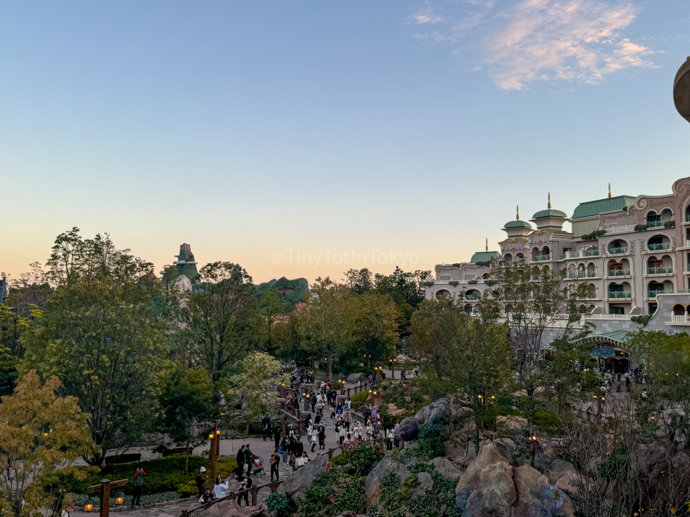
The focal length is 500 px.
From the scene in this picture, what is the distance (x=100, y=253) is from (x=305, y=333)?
23995 mm

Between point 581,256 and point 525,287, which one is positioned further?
point 581,256

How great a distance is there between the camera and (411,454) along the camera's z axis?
2106 cm

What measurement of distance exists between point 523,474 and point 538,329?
40.1 ft

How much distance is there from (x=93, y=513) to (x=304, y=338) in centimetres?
3561

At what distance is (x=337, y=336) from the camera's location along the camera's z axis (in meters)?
50.2

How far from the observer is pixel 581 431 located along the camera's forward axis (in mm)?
14148

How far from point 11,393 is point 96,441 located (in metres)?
18.3

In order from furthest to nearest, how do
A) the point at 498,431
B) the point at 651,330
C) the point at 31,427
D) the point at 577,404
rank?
the point at 651,330 > the point at 577,404 > the point at 498,431 > the point at 31,427

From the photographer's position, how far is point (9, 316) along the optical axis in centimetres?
3700

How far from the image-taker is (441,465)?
63.9ft

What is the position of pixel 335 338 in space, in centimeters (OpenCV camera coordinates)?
(-98, 807, 4997)

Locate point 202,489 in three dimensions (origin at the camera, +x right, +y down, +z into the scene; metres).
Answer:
(-5.59, 9.07, 19.53)

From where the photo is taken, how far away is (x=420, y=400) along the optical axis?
3266 centimetres

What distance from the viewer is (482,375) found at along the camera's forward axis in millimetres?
21906

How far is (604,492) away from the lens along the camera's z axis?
15250 millimetres

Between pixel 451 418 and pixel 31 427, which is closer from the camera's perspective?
pixel 31 427

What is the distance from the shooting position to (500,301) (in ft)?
92.8

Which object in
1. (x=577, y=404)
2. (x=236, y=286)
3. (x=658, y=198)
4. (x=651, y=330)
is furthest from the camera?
(x=658, y=198)

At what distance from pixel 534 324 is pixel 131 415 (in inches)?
799

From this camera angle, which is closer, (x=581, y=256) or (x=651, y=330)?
(x=651, y=330)

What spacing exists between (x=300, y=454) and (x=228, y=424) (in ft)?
23.4

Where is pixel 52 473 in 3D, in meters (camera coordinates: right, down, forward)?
(-8.70, 6.41, 14.84)
